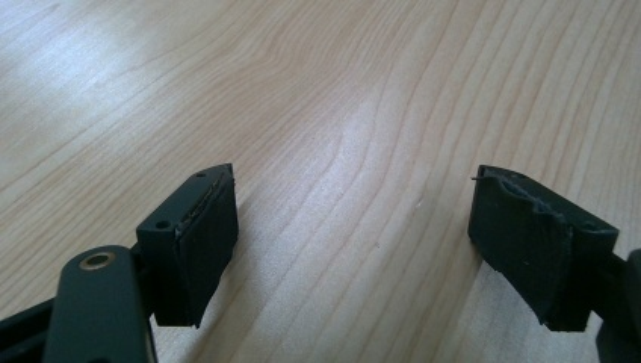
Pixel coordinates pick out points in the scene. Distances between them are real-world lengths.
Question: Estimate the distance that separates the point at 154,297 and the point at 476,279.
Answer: 8 cm.

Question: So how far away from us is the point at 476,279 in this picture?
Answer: 10 cm.

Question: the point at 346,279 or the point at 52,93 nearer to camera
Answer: The point at 346,279.

